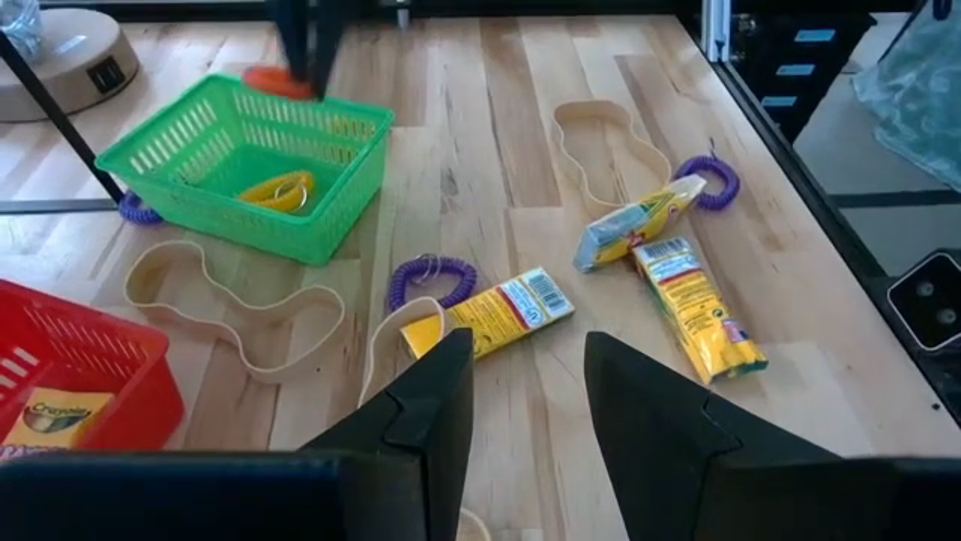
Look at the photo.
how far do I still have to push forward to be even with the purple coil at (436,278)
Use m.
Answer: 0.194 meters
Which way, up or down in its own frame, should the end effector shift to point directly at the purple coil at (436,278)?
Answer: down
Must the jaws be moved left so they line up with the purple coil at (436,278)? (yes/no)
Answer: yes
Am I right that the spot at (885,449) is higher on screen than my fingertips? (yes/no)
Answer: no
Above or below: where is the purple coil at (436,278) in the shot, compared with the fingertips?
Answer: above
